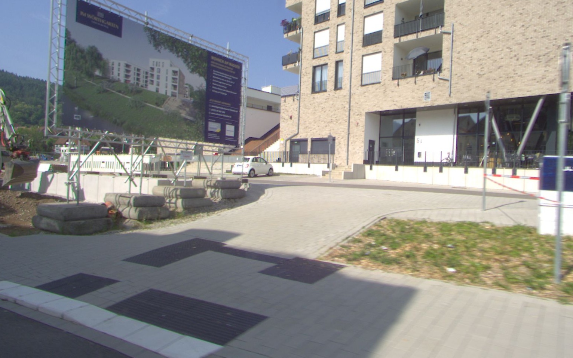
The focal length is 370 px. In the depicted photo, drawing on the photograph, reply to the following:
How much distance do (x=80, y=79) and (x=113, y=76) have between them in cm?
86

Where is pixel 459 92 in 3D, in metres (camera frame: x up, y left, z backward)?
(5.51, -11.58, -23.64)

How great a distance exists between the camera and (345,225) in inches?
297

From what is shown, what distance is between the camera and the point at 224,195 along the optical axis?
12.6 meters

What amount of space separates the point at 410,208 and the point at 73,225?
26.2 ft

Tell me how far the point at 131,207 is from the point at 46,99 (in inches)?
126

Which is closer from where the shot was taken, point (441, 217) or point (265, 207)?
point (441, 217)

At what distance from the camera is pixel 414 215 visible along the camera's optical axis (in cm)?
826

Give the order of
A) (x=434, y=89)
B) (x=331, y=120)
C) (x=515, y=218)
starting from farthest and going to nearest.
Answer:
(x=331, y=120)
(x=434, y=89)
(x=515, y=218)

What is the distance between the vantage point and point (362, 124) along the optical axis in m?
29.5

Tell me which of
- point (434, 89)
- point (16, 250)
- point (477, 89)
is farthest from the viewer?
point (434, 89)

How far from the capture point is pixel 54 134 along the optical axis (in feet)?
29.3

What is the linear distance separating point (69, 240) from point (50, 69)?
3.89 metres

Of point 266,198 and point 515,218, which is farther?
point 266,198

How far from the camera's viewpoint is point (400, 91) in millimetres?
27012

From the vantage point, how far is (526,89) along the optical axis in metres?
20.7

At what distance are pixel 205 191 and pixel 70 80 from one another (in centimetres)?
472

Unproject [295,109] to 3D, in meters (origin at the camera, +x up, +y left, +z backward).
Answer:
(6.44, -0.88, -35.39)

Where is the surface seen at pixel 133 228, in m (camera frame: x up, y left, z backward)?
(-1.17, 3.75, -9.39)

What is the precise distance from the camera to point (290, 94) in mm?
35699

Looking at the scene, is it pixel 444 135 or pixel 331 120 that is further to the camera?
pixel 331 120

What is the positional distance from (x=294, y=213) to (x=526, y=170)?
15000 millimetres

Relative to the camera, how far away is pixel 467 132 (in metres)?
27.0
